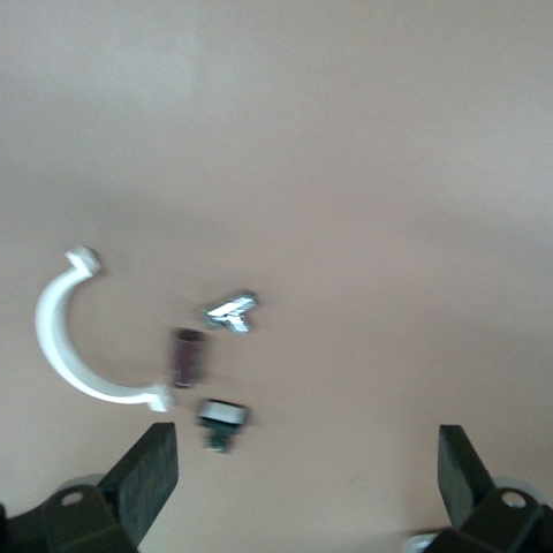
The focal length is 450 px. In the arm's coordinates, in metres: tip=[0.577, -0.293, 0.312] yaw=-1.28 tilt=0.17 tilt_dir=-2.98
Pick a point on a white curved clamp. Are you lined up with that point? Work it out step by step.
White curved clamp: at (57, 346)
Spot straight below the gripper: (331, 263)
Error right in the image ≈ -0.307 m
Error up in the image ≈ -0.087 m
Image right, in the arm's axes = (cos(yaw), sin(yaw)) = (cos(-1.28), sin(-1.28)) = (0.287, -0.958)
Image up, in the arm's axes = (-sin(yaw), cos(yaw)) = (0.958, 0.287)
Move = error right × image right + error up × image up = -0.307 × (0.287, -0.958) + (-0.087) × (0.958, 0.287) = (-0.171, 0.269) m
Target = tip + move = (0.577, -0.293) + (-0.171, 0.269) = (0.406, -0.024) m
Distance to move = √((-0.171)² + 0.269²) = 0.319 m
Lined up (within 0.02 m)? 0.319 ≥ 0.02, so no
